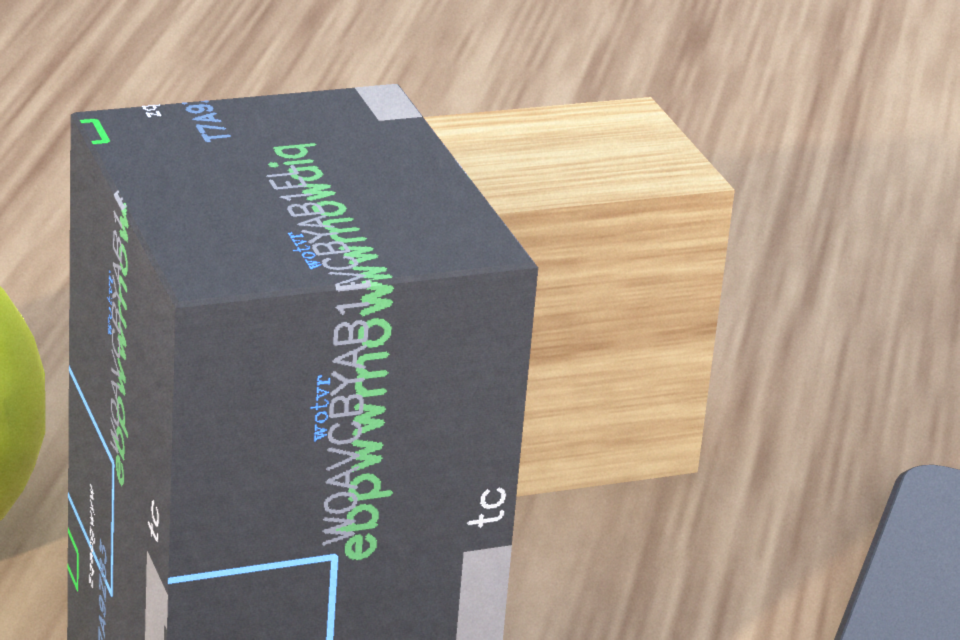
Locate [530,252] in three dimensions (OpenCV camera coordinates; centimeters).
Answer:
(1.1, -1.5, 66.1)

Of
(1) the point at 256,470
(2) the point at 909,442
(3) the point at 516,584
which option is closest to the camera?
(1) the point at 256,470

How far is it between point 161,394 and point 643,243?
0.596ft

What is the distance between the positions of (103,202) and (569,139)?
0.563ft

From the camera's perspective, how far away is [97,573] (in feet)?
1.92

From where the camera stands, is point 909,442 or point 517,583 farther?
point 909,442

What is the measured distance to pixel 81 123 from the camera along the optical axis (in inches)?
21.95

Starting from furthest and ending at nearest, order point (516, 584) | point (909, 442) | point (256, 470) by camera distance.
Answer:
point (909, 442)
point (516, 584)
point (256, 470)

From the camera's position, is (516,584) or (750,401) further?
(750,401)

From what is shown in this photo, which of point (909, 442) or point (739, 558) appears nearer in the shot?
point (739, 558)

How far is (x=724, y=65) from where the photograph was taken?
36.12 inches

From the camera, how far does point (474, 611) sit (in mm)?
557

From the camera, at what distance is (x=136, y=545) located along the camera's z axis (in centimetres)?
55.0

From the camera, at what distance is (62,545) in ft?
2.17

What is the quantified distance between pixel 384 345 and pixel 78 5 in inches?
16.84

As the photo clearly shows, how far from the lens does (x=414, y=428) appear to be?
531 millimetres

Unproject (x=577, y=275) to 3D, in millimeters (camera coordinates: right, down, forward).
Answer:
(22, -10, 669)

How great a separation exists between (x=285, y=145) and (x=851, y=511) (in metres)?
0.21

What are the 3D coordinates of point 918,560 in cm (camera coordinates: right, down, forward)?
(10.0, 5.5, 66.9)

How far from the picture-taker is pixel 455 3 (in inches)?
37.15

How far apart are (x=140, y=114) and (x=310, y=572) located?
0.10 meters

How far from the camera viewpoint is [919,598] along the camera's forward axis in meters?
0.66
